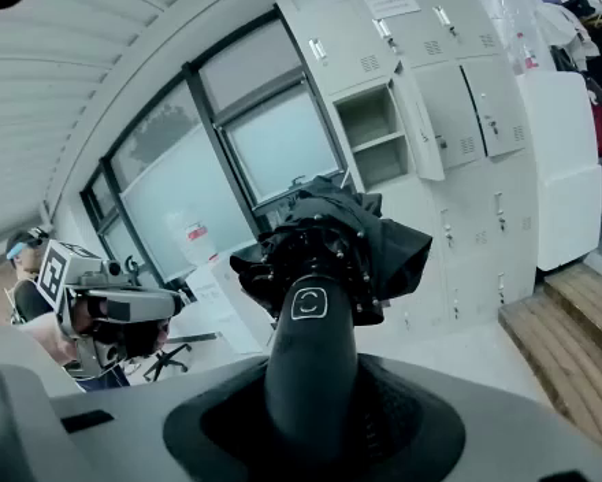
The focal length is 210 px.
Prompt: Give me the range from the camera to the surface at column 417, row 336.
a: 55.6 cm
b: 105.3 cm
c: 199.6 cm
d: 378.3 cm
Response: b

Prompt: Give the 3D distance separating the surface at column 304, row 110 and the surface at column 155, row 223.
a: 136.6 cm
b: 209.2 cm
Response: b

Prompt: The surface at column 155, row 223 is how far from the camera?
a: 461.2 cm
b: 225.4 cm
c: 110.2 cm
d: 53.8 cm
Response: b

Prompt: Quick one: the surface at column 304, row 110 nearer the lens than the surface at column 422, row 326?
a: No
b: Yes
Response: a

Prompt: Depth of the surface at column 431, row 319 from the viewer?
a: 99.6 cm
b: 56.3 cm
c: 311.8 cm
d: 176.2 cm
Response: a

